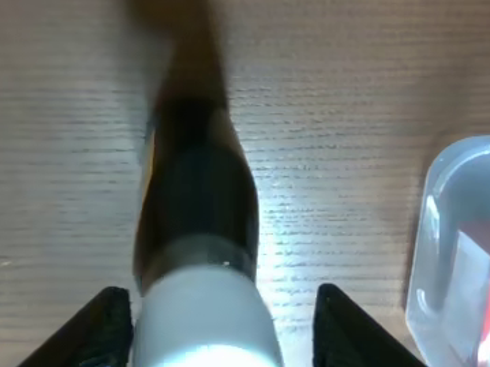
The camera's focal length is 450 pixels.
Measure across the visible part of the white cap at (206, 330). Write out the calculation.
True span ≈ 2.5 cm
Opposite edges: (135, 330), (273, 330)
Span in the image = 273 - 135 = 138 px
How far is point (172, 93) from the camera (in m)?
0.17
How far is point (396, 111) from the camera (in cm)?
18.2
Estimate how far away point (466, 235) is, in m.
0.19
